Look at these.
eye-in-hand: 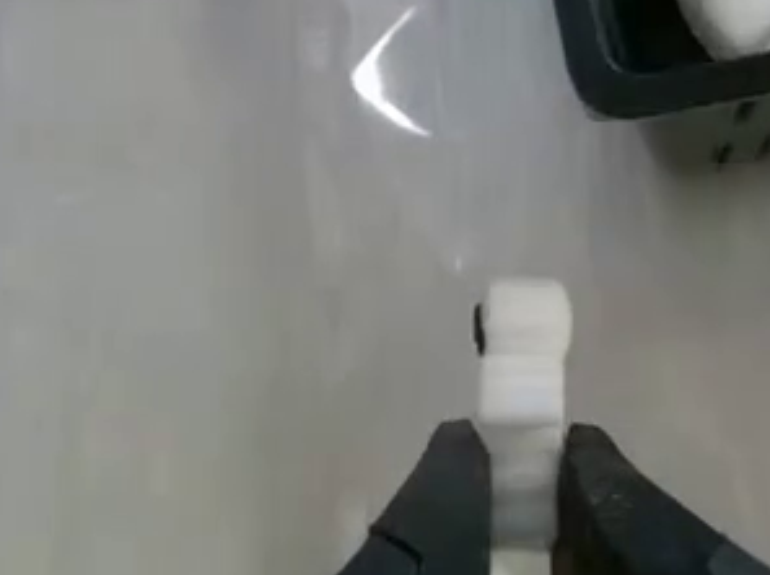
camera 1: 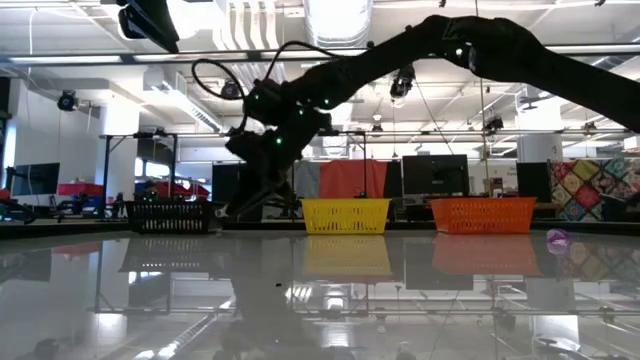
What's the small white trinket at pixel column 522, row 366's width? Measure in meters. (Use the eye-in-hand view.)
0.010 m
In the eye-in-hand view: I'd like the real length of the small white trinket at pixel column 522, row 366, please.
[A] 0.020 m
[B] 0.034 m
B
